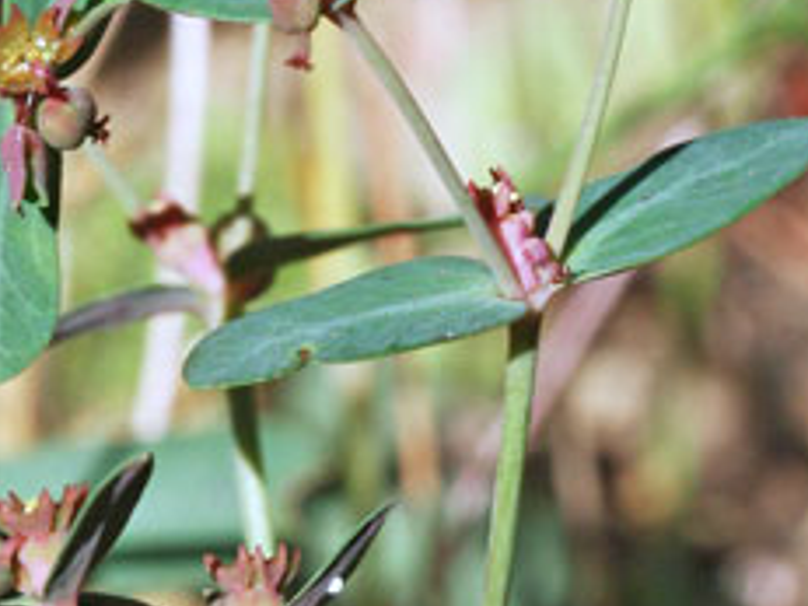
### I want to know how far the flower cluster located at (33, 92) is from the camera.
(A) 28.8 cm
(B) 20.2 cm
B

